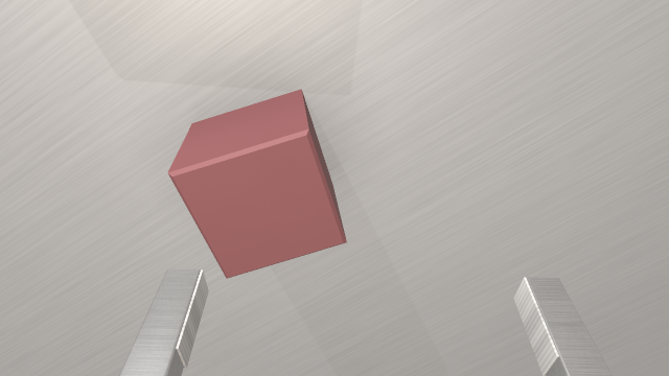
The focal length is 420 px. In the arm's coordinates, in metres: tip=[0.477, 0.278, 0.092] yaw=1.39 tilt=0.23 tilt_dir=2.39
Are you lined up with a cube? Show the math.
Cube: at (258, 185)
Where the gripper would land: (326, 142)
Offset right in the image ~ -0.032 m
Offset up in the image ~ 0.006 m, after correcting for the viewing angle (in raw pixels, the point is below the landing spot)
Image right, in the arm's axes = (cos(yaw), sin(yaw)) = (cos(1.39), sin(1.39)) = (0.180, 0.984)
Image up, in the arm's axes = (-sin(yaw), cos(yaw)) = (-0.984, 0.180)
Move = offset right * image right + offset up * image up = -0.032 * (0.180, 0.984) + 0.006 * (-0.984, 0.180) = (-0.012, -0.030) m
Goal = tip + move = (0.477, 0.278) + (-0.012, -0.030) = (0.465, 0.248) m
Length of the move = sqrt((-0.012)**2 + (-0.030)**2) = 0.032 m
Lined up (within 0.02 m)? 0.032 >= 0.02, so no
